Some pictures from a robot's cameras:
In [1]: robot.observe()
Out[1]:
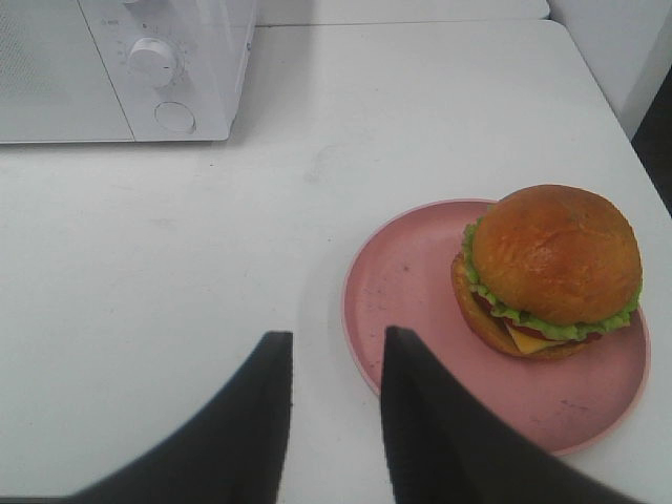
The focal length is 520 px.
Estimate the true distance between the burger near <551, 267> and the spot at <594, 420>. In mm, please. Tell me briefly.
It's about 111 millimeters.
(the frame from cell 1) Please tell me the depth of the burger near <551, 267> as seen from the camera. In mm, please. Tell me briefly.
319 millimeters.
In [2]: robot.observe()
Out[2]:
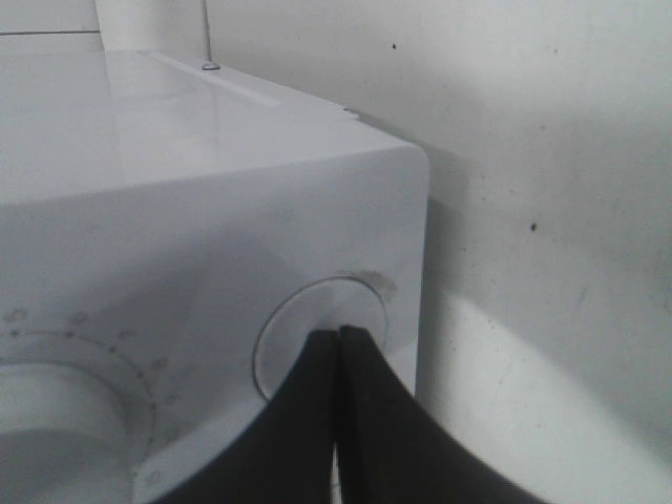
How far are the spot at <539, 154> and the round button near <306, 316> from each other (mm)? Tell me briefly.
Close to 65 millimeters.
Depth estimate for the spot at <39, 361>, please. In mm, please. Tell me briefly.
About 94 millimeters.
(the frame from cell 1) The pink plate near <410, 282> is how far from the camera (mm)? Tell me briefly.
About 425 millimeters.
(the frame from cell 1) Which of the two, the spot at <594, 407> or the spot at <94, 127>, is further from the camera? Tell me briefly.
The farther one is the spot at <94, 127>.
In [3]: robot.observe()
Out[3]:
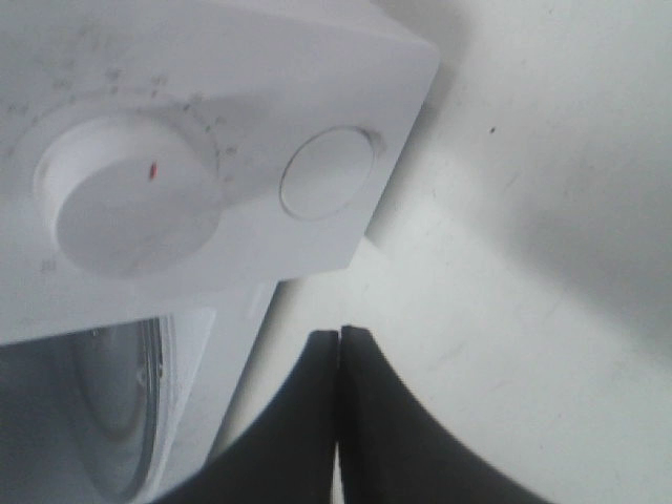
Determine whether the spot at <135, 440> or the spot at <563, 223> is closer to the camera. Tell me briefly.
The nearer one is the spot at <563, 223>.
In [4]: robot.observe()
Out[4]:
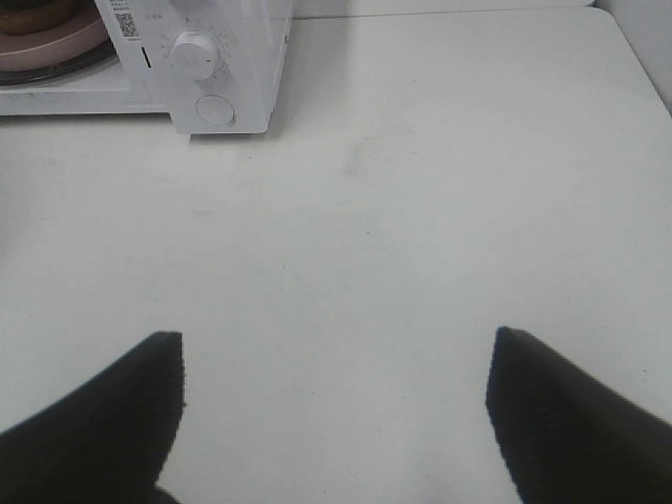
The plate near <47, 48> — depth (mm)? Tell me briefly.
Somewhere near 529 millimeters.
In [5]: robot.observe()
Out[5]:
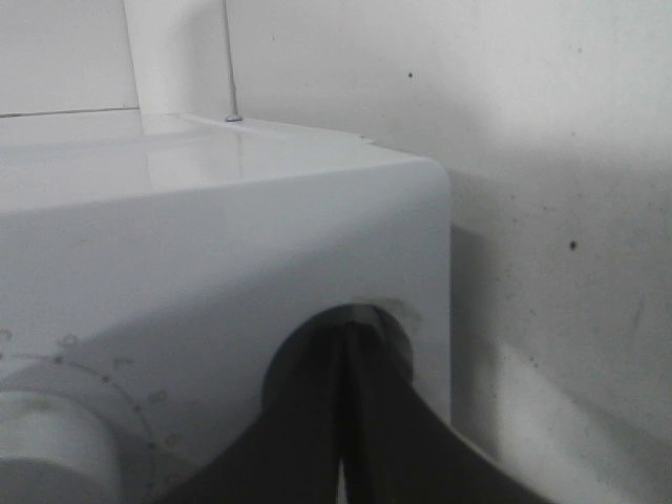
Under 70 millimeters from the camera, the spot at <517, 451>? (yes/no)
no
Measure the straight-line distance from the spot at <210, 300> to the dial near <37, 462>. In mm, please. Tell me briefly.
~35 millimeters
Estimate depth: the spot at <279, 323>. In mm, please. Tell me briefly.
The camera is 101 millimeters from the spot at <279, 323>.
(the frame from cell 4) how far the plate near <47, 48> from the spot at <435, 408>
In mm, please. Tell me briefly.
Roughly 498 millimeters.
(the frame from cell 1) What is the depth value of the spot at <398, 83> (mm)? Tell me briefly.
It's roughly 609 millimeters from the lens.
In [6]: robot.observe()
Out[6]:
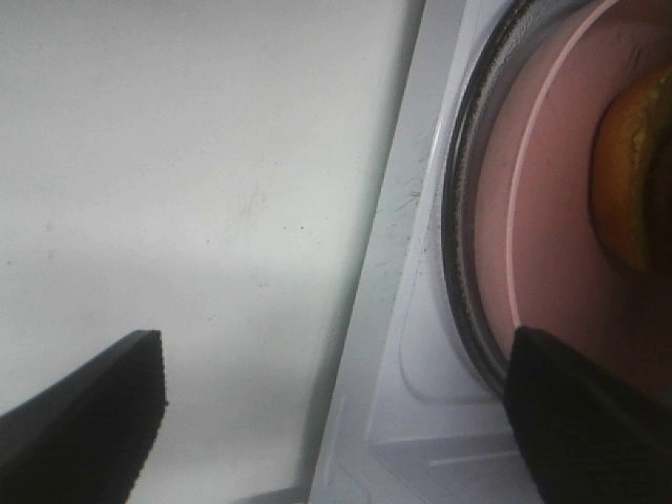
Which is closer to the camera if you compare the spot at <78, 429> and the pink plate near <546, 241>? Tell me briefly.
The nearer one is the spot at <78, 429>.
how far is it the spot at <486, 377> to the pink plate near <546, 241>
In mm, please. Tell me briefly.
Close to 72 millimeters.
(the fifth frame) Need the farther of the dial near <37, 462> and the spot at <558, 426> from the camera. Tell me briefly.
The spot at <558, 426> sits farther back.
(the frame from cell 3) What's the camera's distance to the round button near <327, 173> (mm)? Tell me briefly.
Its depth is about 165 millimeters.
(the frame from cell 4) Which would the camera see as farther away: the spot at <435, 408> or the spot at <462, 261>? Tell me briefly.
I think the spot at <462, 261>.
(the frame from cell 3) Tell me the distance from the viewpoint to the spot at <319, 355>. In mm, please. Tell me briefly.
Estimated at 101 millimeters.
